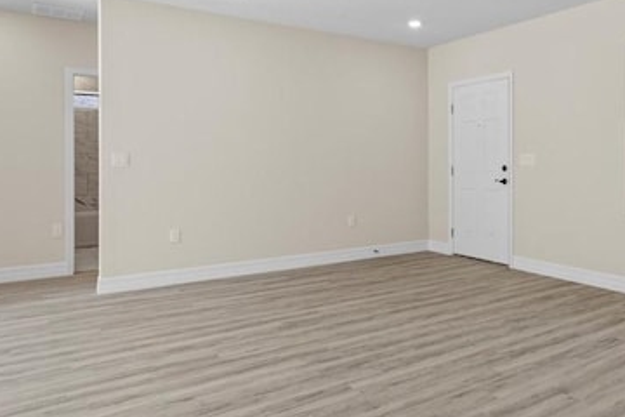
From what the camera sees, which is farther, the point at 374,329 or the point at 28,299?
the point at 28,299

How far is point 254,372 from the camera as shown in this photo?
2.99 meters

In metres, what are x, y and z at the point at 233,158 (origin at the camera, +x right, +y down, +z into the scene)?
(-0.79, -0.54, 5.55)

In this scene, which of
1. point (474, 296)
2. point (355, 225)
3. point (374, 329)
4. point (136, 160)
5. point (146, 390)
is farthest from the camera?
point (355, 225)

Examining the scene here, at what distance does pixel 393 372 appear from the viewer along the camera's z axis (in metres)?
2.84

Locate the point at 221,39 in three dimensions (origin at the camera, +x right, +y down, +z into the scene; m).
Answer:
(-0.91, -1.78, 5.42)

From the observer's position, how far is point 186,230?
5391mm

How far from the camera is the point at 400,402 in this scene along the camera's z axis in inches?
97.9

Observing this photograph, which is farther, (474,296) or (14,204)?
(14,204)

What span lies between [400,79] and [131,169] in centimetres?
336

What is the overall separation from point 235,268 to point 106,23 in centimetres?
264

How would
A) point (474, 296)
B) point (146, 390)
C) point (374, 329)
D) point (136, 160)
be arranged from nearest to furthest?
point (146, 390) → point (374, 329) → point (474, 296) → point (136, 160)

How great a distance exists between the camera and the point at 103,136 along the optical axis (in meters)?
4.98

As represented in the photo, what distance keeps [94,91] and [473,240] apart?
5920 millimetres

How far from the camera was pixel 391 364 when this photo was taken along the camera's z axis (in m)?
2.96

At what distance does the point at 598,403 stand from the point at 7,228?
5729mm

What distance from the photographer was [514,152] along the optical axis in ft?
17.3

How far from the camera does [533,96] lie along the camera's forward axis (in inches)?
197

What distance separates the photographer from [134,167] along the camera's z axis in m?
5.14

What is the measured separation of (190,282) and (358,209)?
2099 mm

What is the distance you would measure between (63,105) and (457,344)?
4948mm

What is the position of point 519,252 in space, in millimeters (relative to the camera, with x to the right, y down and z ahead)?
(2288, 491, 5238)

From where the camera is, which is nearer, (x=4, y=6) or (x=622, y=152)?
(x=622, y=152)
